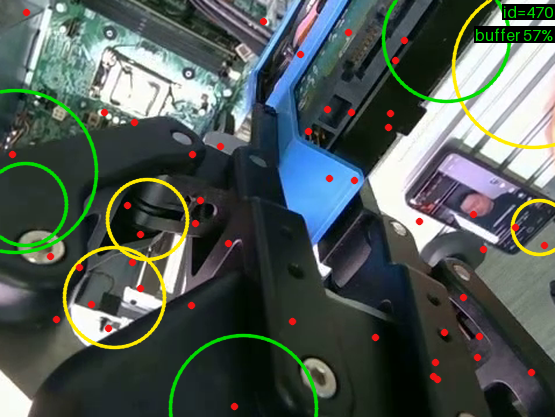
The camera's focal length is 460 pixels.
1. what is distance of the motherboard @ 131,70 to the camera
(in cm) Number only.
39.9
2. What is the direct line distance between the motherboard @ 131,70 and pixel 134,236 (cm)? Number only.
33.7
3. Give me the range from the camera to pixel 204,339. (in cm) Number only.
7.1
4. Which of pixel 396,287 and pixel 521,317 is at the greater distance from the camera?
pixel 521,317
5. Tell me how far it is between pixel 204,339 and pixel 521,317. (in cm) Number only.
206.9
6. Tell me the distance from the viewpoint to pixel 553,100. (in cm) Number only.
44.7
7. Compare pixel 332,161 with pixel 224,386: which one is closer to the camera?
pixel 224,386
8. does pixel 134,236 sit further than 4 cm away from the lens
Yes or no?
yes
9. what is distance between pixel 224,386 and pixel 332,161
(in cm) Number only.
7.6
